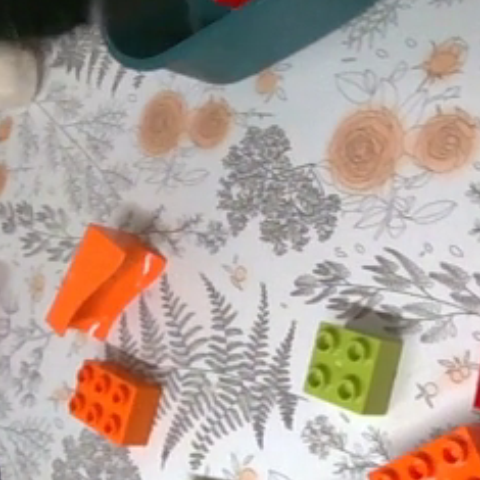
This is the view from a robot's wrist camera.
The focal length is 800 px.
7.1 cm of clearance, enough for the smooth curved orange lego @ (113, 266)? Yes or no?
Yes
Let me know the depth of the smooth curved orange lego @ (113, 266).
Approx. 42.9 cm
Judging by the image, how wide do you think the green brick @ (354, 364) is?
Approx. 3.5 cm
What's the 3D distance the green brick @ (354, 364) to the smooth curved orange lego @ (113, 266)?
Approx. 15.6 cm
